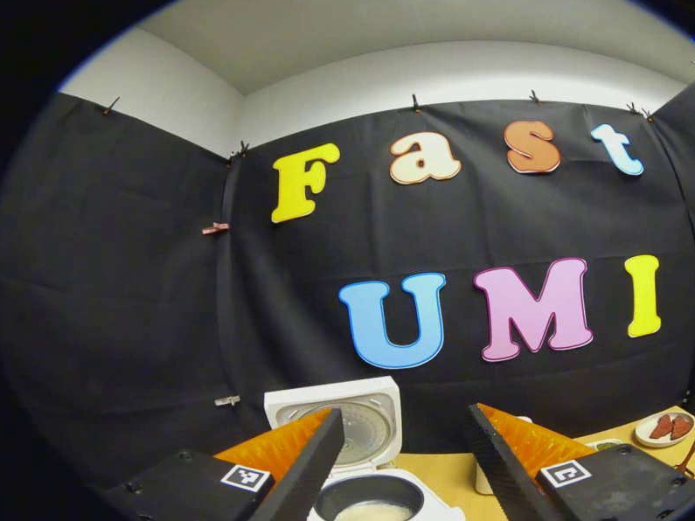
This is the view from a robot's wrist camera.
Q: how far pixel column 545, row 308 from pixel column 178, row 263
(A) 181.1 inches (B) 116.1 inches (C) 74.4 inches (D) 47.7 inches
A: D
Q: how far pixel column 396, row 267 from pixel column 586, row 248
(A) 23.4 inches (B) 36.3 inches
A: A
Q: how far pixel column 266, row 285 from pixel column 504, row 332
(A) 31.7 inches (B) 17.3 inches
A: A
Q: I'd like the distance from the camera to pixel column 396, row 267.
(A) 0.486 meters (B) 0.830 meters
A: B
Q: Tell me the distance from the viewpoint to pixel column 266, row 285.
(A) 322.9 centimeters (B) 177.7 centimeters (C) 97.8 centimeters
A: C
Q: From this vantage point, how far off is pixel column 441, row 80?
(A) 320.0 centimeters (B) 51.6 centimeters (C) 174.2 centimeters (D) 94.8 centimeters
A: D
